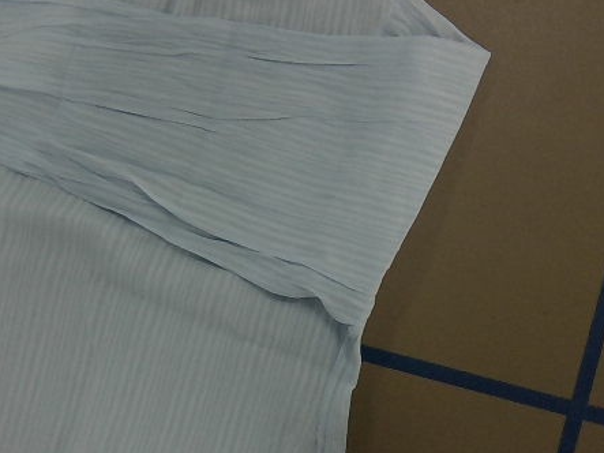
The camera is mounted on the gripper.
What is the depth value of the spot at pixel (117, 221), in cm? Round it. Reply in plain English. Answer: Seen from the camera, the spot at pixel (117, 221) lies at a depth of 38 centimetres.
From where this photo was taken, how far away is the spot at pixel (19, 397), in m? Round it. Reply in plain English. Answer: Looking through the camera, the spot at pixel (19, 397) is about 0.38 metres away.
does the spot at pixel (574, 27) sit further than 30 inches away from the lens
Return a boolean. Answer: false
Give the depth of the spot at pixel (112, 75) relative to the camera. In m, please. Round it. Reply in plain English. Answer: The spot at pixel (112, 75) sits 0.39 metres from the camera.
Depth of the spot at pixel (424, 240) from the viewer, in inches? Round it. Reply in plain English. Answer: Measured from the camera, the spot at pixel (424, 240) is 15 inches away.
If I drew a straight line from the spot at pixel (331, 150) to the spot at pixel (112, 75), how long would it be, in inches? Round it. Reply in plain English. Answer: The estimated distance from the spot at pixel (112, 75) to the spot at pixel (331, 150) is 6 inches.
